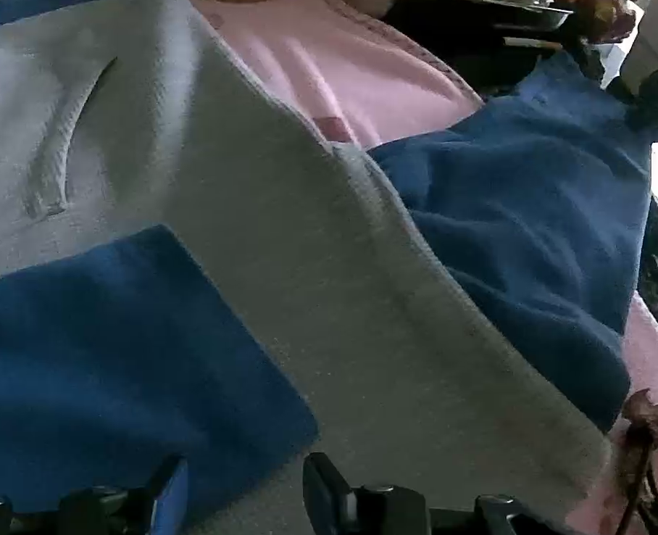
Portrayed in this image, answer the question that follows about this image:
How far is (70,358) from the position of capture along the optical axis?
16.1 centimetres

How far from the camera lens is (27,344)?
158 mm

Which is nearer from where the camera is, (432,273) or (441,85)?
(432,273)

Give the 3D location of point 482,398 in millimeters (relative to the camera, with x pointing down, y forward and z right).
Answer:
(47, 190, 58)

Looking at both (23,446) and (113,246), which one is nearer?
(23,446)

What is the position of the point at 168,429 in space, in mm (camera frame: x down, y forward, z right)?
(50, 156, -49)

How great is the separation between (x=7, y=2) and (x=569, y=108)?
1.367 feet

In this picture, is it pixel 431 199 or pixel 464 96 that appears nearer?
pixel 431 199

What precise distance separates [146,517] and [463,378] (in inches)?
5.35

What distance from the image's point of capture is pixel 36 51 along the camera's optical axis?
263 millimetres

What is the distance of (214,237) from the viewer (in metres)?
0.214

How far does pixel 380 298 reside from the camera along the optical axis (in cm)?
20.7

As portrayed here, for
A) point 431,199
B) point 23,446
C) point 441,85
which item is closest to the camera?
point 23,446

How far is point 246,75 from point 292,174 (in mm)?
71

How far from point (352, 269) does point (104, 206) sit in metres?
0.107

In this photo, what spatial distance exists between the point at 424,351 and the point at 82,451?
0.126m

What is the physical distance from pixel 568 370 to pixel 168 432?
149 mm

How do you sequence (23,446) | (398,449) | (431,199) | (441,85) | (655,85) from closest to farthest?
1. (23,446)
2. (398,449)
3. (431,199)
4. (441,85)
5. (655,85)

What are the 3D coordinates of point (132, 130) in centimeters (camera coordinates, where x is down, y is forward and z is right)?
(-6.7, 23.8, -9.1)

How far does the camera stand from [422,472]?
0.575ft

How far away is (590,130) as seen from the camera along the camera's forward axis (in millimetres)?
358

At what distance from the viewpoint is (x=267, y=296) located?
0.668ft

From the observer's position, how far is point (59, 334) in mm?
163
